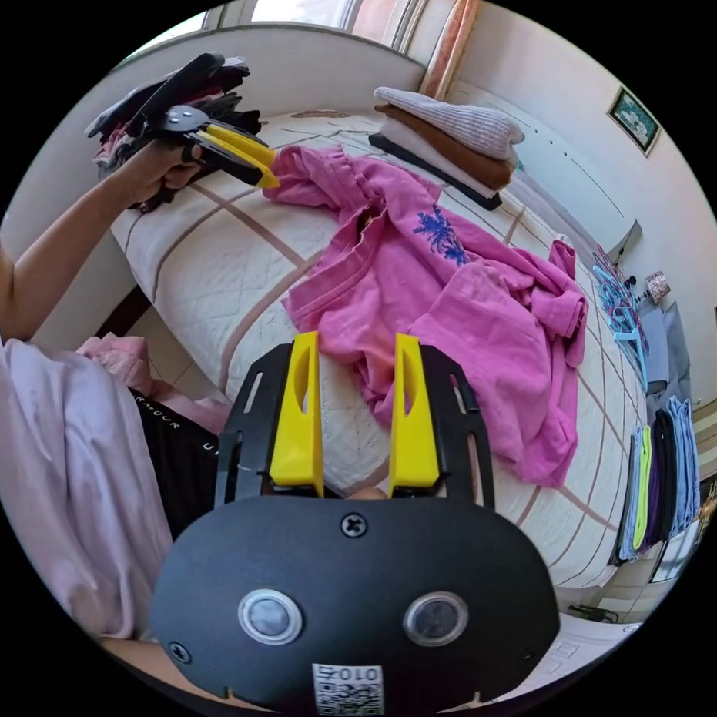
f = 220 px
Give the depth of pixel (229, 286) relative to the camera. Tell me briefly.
Pixel (229, 286) appears at a camera distance of 18.9 centimeters.
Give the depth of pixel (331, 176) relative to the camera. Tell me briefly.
Pixel (331, 176) appears at a camera distance of 19.9 centimeters.
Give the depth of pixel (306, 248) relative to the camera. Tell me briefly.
Pixel (306, 248) appears at a camera distance of 21.2 centimeters.
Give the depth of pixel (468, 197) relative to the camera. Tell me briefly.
Pixel (468, 197) appears at a camera distance of 36.8 centimeters.
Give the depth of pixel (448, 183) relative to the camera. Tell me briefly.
Pixel (448, 183) appears at a camera distance of 37.2 centimeters.
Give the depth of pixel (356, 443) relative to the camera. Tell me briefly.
Pixel (356, 443) appears at a camera distance of 16.8 centimeters.
